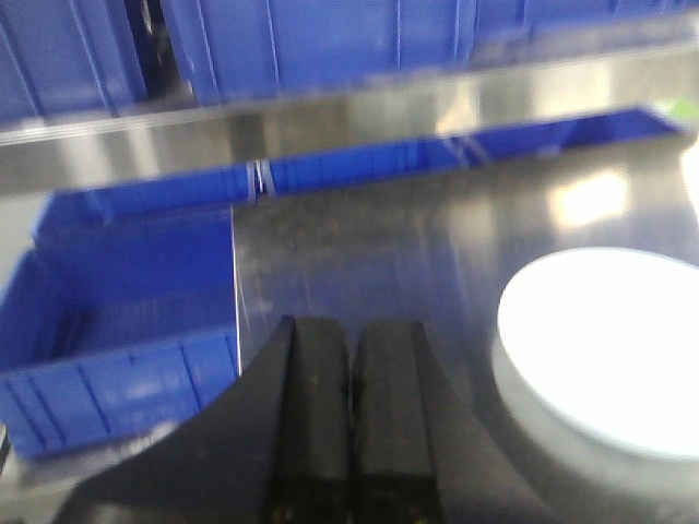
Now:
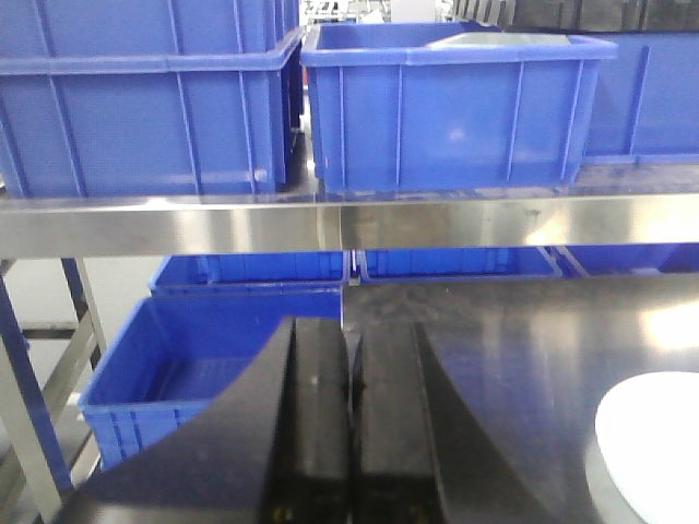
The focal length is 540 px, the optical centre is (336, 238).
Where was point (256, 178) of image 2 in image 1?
[106, 92]
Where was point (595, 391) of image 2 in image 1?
[501, 280]
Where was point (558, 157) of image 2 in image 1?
[449, 33]
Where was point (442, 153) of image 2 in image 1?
[324, 40]
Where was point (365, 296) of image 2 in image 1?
[258, 215]
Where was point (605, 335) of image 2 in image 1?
[510, 220]
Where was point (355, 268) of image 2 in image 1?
[261, 185]
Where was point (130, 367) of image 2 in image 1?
[22, 326]
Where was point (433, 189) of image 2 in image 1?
[318, 84]
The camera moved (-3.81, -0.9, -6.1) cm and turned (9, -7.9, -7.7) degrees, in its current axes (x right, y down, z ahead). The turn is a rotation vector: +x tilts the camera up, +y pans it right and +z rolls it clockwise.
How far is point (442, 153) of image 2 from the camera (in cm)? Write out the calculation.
Same point in image 1: (324, 40)
Lens distortion: small
With the camera's turn undone = (324, 40) rotated by (-9, 7.9, 7.7) degrees = (418, 135)
Parallax in x = 418 - 442 = -24 px
Pixels from centre = 418 - 336 = 82 px
Depth = (focal length * move right - pixels from centre * move ahead) / parallax = (540 * (-3.81) - 82 * (-6.1)) / (-24) = (-2057.4 - (-500.2)) / (-24) = -1557.2 / (-24) = 64.9 cm
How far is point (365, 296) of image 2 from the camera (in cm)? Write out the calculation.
Same point in image 1: (258, 215)
Lens distortion: small
With the camera's turn undone = (258, 215) rotated by (-9, 7.9, 7.7) degrees = (331, 295)
Parallax in x = 331 - 365 = -34 px
Pixels from centre = 331 - 336 = -5 px
Depth = (focal length * move right - pixels from centre * move ahead) / parallax = (540 * (-3.81) - (-5) * (-6.1)) / (-34) = (-2057.4 - 30.5) / (-34) = -2087.9 / (-34) = 61.4 cm
